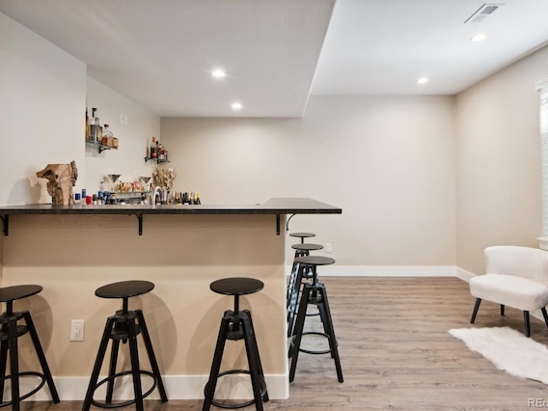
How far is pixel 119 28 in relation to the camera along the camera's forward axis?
2076mm

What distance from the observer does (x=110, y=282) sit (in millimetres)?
1916

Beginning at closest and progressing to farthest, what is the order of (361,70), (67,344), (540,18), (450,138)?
1. (67,344)
2. (540,18)
3. (361,70)
4. (450,138)

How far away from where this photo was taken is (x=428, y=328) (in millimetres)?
2765

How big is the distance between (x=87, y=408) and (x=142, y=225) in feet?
3.21

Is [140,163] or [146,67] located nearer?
[146,67]

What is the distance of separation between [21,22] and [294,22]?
5.72ft

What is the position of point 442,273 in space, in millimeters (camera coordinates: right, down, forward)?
(2478, 1000, 4433)

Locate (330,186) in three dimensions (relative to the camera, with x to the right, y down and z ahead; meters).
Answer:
(0.85, -0.28, 4.57)

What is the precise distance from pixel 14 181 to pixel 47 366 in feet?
3.73

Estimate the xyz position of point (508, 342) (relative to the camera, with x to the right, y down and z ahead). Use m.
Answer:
(1.93, 1.13, 2.47)

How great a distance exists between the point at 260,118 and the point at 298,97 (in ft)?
3.75

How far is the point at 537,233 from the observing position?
3.00 metres

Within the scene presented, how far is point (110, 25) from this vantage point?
2.04 m

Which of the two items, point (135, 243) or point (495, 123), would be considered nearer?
point (135, 243)

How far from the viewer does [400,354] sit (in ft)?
7.66

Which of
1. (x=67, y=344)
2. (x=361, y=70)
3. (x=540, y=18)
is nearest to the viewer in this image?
(x=67, y=344)

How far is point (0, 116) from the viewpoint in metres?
1.87

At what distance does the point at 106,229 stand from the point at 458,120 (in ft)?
15.1

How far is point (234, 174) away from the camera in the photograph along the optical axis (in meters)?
4.68

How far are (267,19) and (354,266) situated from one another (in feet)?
11.6

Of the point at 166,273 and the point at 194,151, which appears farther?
the point at 194,151

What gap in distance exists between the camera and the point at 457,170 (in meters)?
4.38
